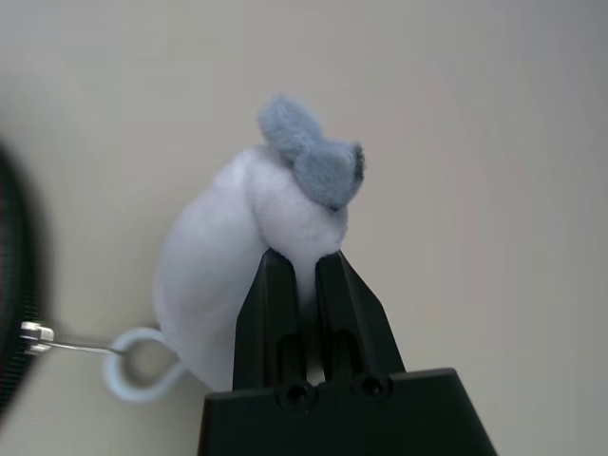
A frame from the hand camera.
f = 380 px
The spot at (290, 95) further away than the spot at (46, 294)?
a. Yes
b. No
Answer: a.
What's the as-the-crow-flies distance from the spot at (114, 393) to the spot at (290, 95)?
a. 197 mm
b. 385 mm
Answer: a.
Checking: how far is the spot at (114, 393) from my camera right now?
a. 55 mm
b. 98 mm
c. 31 mm
d. 172 mm
Answer: d.
Checking: how far is the spot at (17, 323) from my camera right now?
a. 233 mm
b. 76 mm
c. 160 mm
d. 110 mm
Answer: c.
